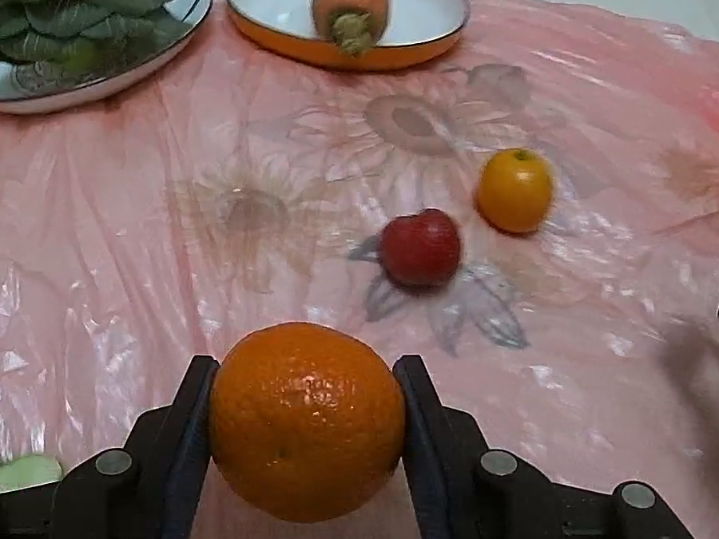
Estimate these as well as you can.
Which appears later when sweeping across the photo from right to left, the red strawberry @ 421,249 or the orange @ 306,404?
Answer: the orange
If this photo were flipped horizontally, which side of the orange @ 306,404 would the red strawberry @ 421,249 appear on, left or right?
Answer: left
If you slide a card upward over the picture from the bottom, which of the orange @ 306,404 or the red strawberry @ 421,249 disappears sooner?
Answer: the orange
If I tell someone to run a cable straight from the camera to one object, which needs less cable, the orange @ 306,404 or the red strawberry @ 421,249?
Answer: the orange
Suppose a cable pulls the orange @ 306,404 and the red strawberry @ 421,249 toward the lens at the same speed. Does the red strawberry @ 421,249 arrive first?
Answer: no
